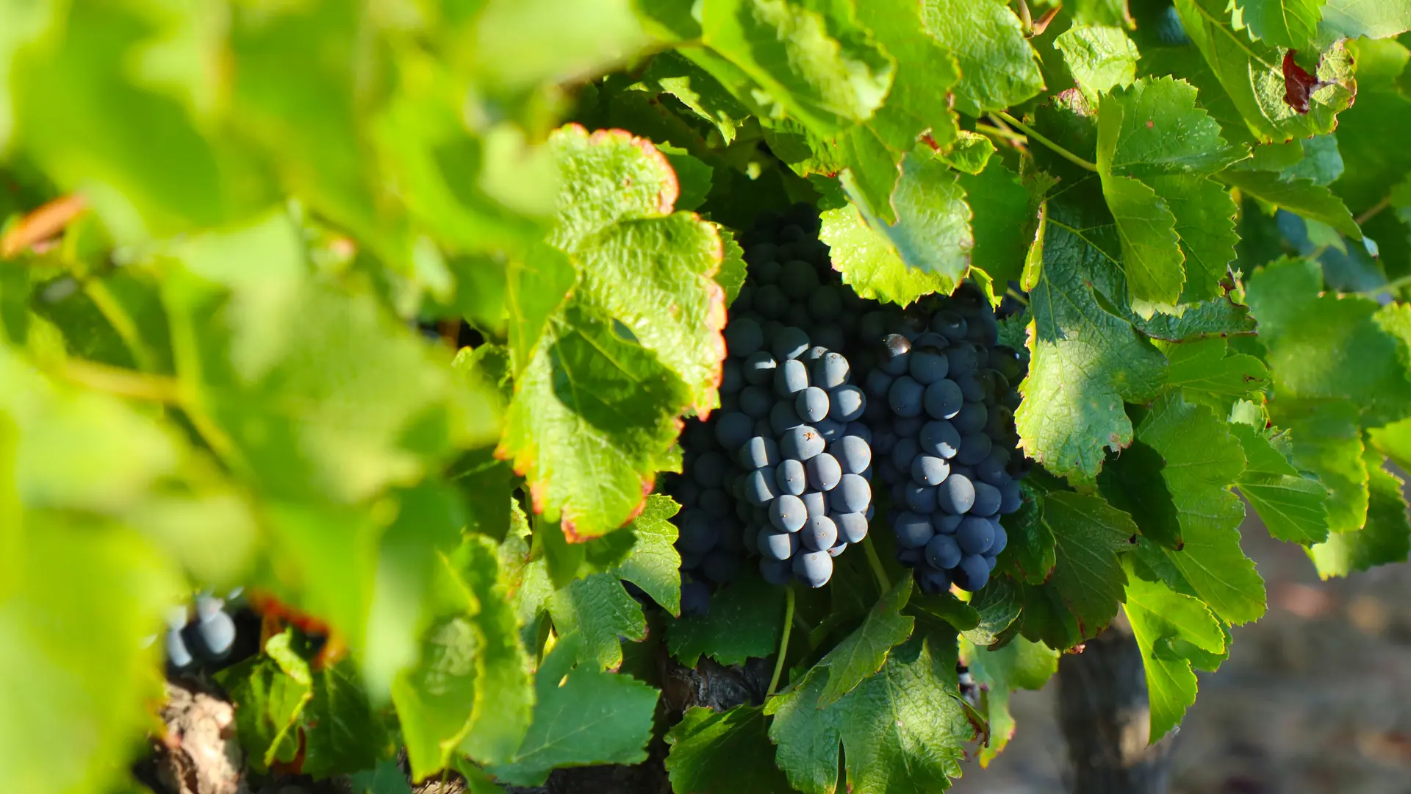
d(the bunch of grapes behind leaves @ (779,426), the green grape leaf @ (642,252)) - 13 centimetres
the green grape leaf @ (642,252) distance to camera - 48 centimetres
range the dark purple grape cluster @ (946,434) to the surface at (663,77) - 18 centimetres
depth at the bunch of grapes behind leaves @ (779,426) - 58 centimetres
dist the surface at (433,206) to the surface at (903,340) - 28 centimetres
more remote of the surface at (794,410) and the surface at (433,206) - the surface at (794,410)
